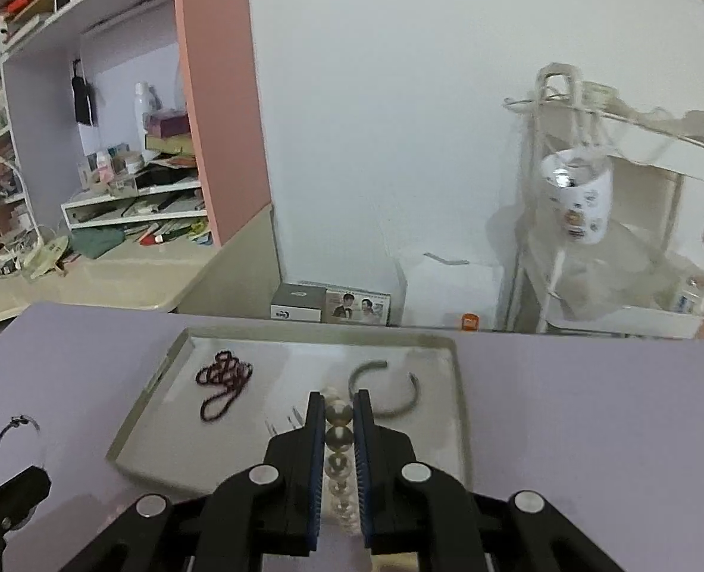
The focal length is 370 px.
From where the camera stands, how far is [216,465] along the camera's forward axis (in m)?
0.265

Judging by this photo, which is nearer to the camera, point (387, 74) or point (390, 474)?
point (390, 474)

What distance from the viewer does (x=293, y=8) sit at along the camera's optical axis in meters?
0.598

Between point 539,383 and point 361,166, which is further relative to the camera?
point 361,166

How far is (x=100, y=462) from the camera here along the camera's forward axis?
0.256m

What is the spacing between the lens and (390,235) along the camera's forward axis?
2.773ft

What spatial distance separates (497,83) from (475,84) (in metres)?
0.046

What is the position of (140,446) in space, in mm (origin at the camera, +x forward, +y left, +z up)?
(273, 195, -145)

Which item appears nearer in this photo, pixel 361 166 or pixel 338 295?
pixel 361 166

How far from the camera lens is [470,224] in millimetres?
790

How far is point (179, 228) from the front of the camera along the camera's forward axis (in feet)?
2.368

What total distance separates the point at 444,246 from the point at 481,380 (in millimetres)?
534

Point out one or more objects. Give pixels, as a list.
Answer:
- pearl bracelet (338, 448)

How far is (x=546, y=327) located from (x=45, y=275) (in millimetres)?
1051

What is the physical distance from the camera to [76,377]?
34.9 centimetres

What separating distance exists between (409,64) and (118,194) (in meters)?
0.654

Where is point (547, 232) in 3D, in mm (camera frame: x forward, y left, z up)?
(565, -336, 96)

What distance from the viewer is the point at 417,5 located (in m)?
0.560
